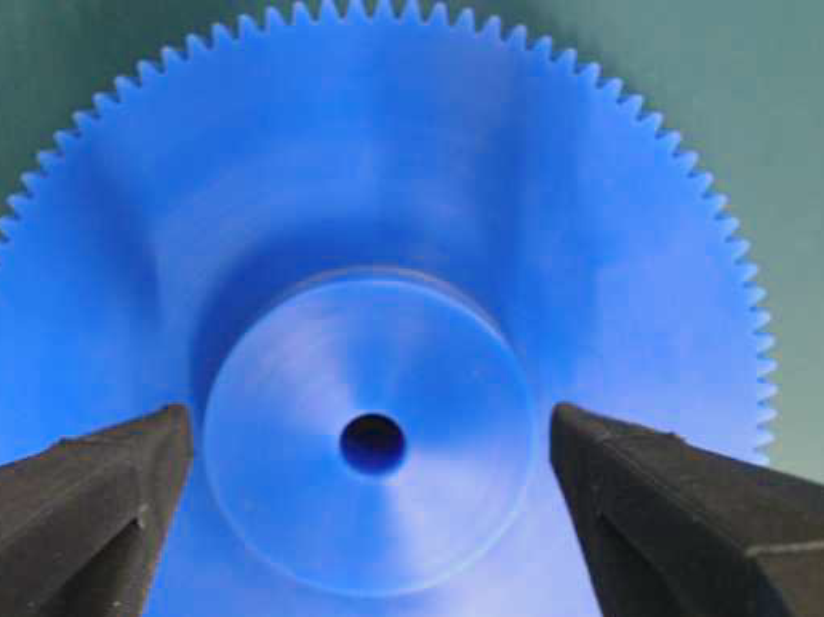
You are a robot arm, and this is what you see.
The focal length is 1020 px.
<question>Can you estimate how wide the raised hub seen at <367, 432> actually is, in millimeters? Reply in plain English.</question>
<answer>The true width of the raised hub seen at <367, 432> is 61 millimeters.</answer>
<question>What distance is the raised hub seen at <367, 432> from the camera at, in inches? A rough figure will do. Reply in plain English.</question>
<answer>From the lens, the raised hub seen at <367, 432> is about 8 inches away.</answer>
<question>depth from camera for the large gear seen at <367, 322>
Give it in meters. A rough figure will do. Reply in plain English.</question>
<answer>Measured from the camera, the large gear seen at <367, 322> is 0.18 meters away.</answer>
